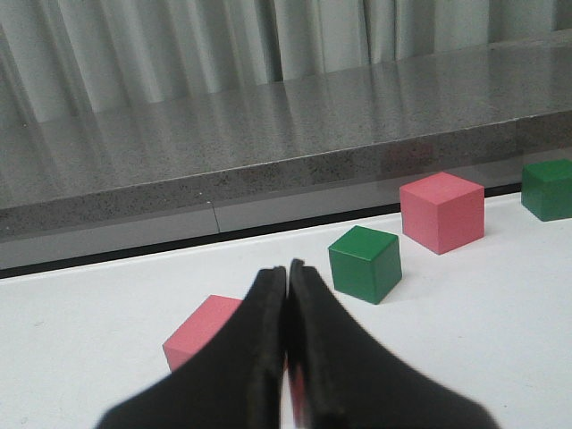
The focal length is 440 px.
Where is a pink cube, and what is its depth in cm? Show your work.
Pixel: (201, 332)
Endpoints: (167, 360), (230, 298)
Size in pixels = √((230 - 167)² + (360 - 298)²) = 88 px
Real size ≈ 6.2 cm
Depth = focal length · real size / size in pixels = 440 · 6.2 / 88 = 31.0 cm
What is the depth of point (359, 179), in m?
0.534
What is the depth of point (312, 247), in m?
0.510
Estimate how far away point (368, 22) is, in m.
1.091
